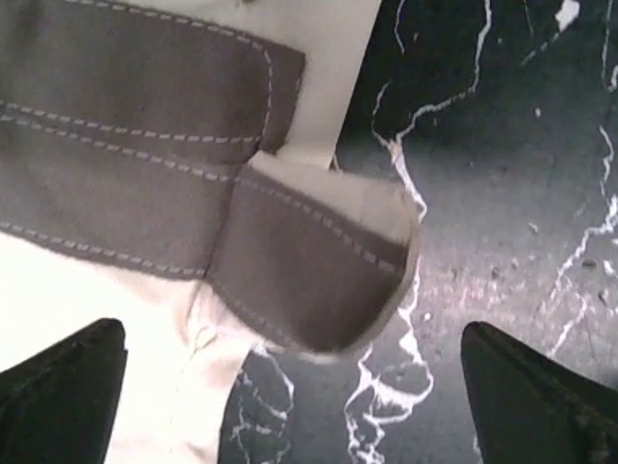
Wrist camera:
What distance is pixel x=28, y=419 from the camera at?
Approximately 9.5 cm.

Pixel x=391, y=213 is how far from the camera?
Its depth is about 12.8 cm.

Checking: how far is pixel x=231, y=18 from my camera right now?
Close to 16.8 cm.

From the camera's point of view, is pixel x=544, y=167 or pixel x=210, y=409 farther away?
Pixel x=210, y=409 is further away.

